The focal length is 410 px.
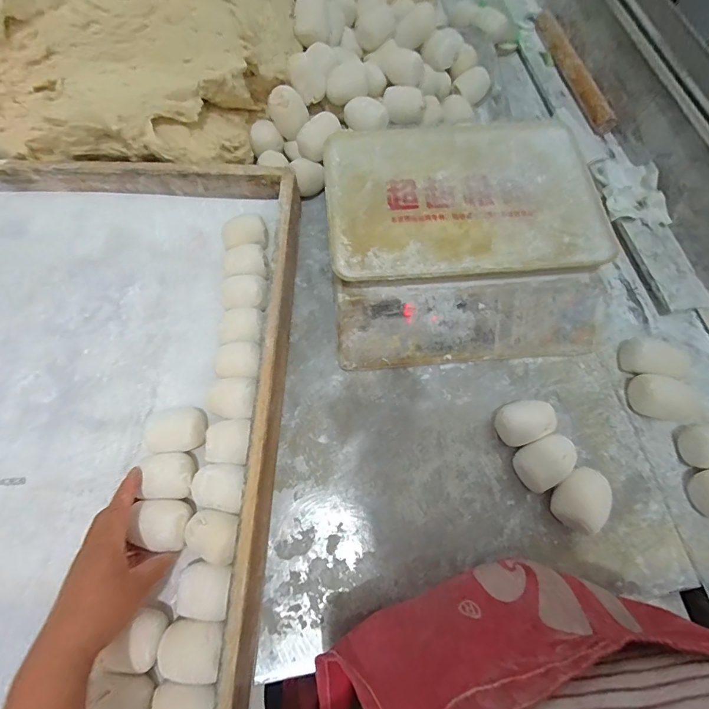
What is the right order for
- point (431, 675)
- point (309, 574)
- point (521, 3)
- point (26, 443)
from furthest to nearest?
point (521, 3) > point (26, 443) > point (309, 574) > point (431, 675)

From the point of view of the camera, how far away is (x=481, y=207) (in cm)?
50.7

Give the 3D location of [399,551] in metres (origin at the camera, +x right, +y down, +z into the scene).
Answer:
(0.049, 0.216, 0.446)

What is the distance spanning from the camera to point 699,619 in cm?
43.8

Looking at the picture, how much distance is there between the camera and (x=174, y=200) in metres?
0.602

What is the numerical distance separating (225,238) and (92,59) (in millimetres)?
261

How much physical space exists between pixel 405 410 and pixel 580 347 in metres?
0.242

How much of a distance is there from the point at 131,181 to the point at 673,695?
2.433ft

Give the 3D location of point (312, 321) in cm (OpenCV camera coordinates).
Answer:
(-5.6, -4.4, 55.1)

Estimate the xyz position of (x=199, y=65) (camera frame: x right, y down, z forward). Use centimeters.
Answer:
(-20.2, -37.6, 52.9)

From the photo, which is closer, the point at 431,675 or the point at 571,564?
the point at 431,675

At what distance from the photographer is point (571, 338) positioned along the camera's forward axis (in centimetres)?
52.0

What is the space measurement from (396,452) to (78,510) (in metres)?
0.364

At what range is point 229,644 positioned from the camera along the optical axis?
0.348m

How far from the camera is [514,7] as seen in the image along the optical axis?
880 mm

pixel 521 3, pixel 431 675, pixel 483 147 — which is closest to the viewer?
pixel 431 675

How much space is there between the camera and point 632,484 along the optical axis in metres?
0.473

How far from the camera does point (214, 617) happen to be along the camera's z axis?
0.384 metres

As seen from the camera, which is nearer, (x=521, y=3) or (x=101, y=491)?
(x=101, y=491)

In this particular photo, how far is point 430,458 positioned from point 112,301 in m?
0.469

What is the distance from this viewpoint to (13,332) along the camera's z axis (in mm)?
544

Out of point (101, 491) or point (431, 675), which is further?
point (101, 491)

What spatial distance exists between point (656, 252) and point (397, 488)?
0.512m
